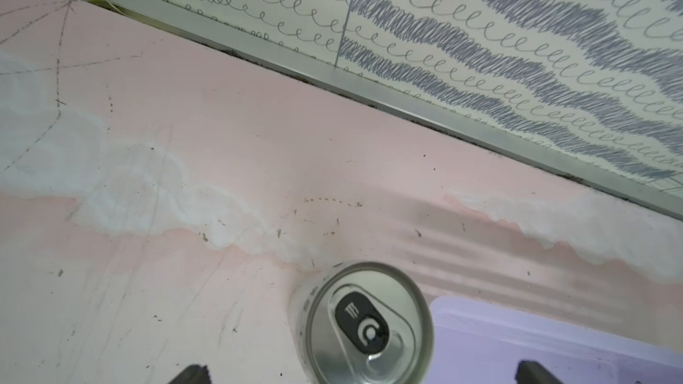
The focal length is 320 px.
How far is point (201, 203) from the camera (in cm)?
26.1
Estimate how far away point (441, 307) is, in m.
0.203
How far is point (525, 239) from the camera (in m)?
0.328
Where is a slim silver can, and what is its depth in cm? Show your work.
Position in the image: (360, 318)
Edge pixels: (303, 365), (427, 306)
Size in pixels = sqrt((427 - 303)**2 + (365 - 306)**2) = 137 px
True size ~ 5.5 cm
Distance = focal length * true size / size in pixels = 320 * 5.5 / 137 = 12.8 cm
